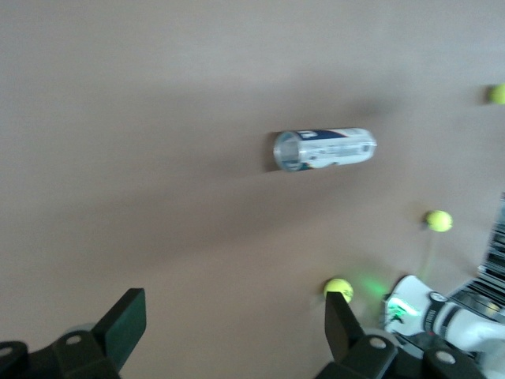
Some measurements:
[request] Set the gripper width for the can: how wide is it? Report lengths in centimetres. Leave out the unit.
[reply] 7
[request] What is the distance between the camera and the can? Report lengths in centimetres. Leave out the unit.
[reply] 54
